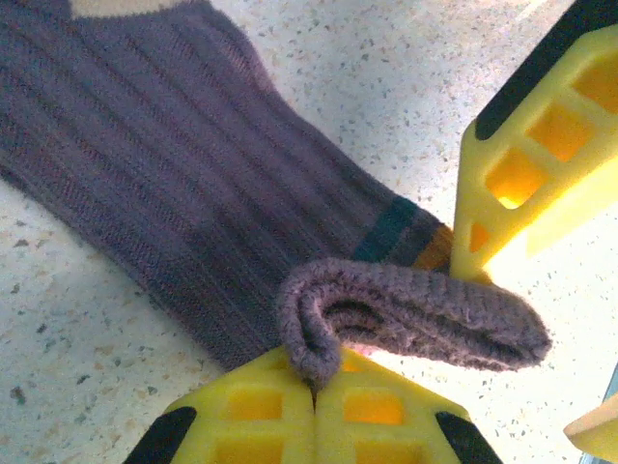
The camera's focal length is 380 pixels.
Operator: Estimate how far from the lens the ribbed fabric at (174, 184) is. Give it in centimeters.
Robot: Around 11.3 centimeters.
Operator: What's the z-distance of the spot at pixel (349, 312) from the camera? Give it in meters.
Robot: Around 0.081 meters.
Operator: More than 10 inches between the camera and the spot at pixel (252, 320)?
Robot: No.
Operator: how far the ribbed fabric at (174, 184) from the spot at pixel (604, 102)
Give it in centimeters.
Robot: Around 10.8 centimeters.
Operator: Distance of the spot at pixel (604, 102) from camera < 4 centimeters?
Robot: No.
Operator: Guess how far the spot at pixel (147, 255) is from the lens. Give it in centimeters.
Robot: Around 10.6 centimeters.
